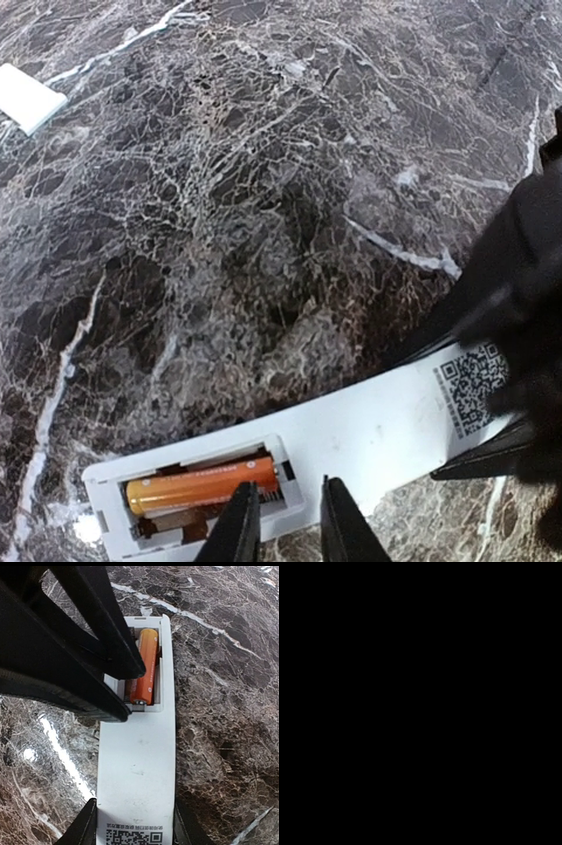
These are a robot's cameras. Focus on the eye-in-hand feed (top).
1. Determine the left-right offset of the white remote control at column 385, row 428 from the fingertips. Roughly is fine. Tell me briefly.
Roughly 3 cm to the right.
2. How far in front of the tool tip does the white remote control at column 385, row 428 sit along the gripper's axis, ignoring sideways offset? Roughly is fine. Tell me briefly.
2 cm more.
